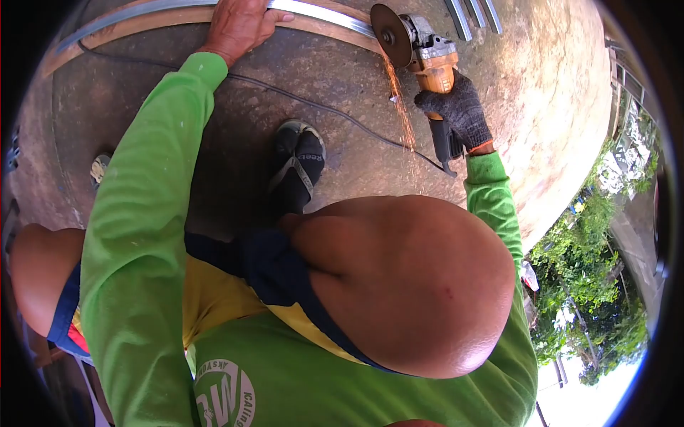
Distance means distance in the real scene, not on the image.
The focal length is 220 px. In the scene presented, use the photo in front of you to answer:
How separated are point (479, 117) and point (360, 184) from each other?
31.6cm

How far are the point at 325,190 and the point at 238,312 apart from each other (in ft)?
1.062

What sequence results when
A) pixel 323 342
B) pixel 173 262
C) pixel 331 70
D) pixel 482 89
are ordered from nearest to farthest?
pixel 323 342 → pixel 173 262 → pixel 331 70 → pixel 482 89

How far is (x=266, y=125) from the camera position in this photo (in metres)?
0.339

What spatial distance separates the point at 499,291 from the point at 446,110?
0.251 m

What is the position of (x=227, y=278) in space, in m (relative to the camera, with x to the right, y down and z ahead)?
(-0.162, 0.087, 0.288)

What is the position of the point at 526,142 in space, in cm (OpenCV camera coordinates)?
(73.0, -29.9, 56.4)

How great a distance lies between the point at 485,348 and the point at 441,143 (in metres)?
0.333

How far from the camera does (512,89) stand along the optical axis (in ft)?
1.253

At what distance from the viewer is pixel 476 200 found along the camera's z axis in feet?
0.988

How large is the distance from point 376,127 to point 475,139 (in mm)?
208

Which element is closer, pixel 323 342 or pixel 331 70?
pixel 323 342

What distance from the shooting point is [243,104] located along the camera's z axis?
0.297m

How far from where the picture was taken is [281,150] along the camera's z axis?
0.348 m

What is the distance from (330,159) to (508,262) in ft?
1.274

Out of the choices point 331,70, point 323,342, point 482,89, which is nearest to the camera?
point 323,342

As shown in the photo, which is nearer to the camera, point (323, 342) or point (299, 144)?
point (323, 342)

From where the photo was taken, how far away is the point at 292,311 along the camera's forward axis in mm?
154

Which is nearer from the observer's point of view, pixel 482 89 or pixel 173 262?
pixel 173 262

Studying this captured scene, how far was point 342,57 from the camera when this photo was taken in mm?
285

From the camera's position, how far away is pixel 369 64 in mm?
303

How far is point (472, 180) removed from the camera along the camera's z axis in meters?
0.293

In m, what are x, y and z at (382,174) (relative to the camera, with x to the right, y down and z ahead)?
(0.109, -0.109, 0.506)
